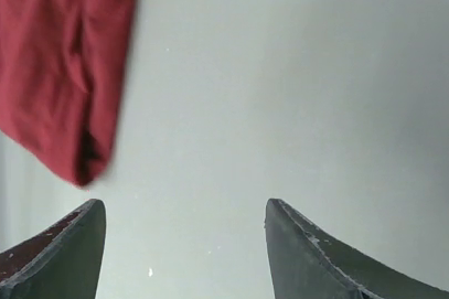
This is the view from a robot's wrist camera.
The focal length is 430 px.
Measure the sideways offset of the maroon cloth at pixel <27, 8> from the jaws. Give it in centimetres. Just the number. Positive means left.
+12

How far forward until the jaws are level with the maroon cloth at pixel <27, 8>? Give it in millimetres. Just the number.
213

